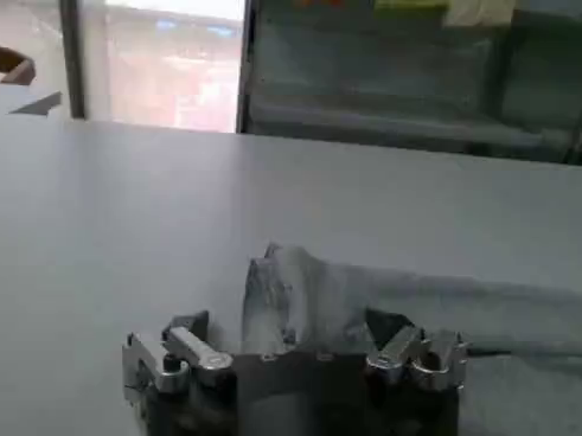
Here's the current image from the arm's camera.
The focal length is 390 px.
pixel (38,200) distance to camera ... 0.325 m
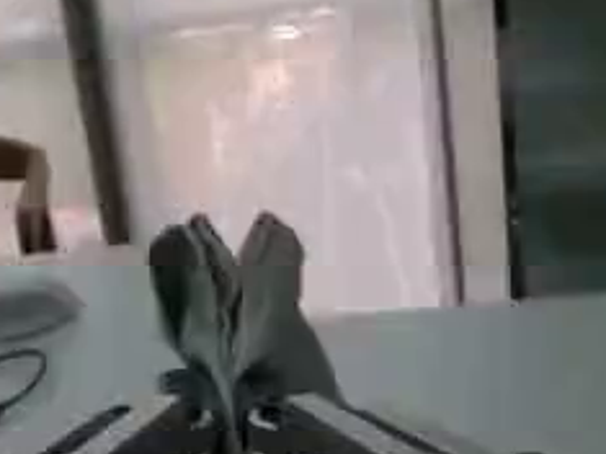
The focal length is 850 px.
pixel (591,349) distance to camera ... 0.591 m
